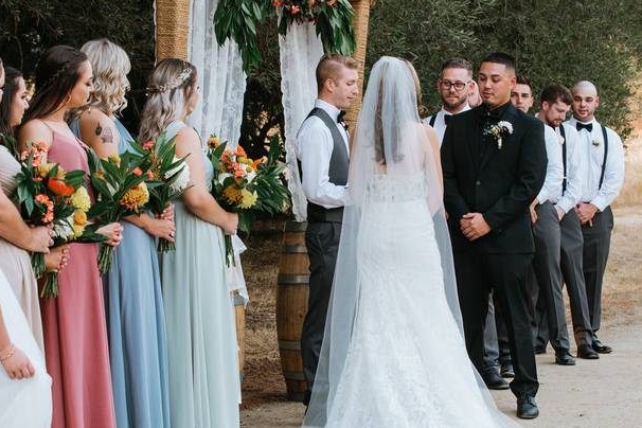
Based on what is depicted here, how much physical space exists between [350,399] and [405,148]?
4.53 feet

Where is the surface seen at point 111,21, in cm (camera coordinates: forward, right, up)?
(1187, -197, 181)

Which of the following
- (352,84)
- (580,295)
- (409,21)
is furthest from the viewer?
(409,21)

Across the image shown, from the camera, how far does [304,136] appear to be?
758 cm

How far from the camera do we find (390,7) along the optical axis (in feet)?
41.8

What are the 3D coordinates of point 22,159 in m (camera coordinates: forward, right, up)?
(5.34, -1.27, 0.23)

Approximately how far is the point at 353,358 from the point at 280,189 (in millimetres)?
1003

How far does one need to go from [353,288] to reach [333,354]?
38 cm

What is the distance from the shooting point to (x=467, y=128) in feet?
26.2

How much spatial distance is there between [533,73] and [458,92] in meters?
8.45

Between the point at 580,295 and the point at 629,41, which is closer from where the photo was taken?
the point at 580,295

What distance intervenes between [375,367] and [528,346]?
4.73 ft

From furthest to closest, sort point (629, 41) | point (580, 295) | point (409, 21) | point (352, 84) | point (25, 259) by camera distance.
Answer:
point (629, 41) → point (409, 21) → point (580, 295) → point (352, 84) → point (25, 259)

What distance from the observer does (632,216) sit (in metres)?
26.0

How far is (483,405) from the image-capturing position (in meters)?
6.65

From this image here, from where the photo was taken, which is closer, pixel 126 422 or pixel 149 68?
pixel 126 422

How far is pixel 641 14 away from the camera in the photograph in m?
17.7

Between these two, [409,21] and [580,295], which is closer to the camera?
[580,295]

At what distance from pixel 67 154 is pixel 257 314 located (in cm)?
735

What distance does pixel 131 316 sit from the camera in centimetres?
605

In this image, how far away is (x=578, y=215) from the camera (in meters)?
10.4

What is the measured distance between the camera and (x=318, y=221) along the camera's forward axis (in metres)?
7.66

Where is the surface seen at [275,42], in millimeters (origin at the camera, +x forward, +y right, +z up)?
(11396, -406, 1541)
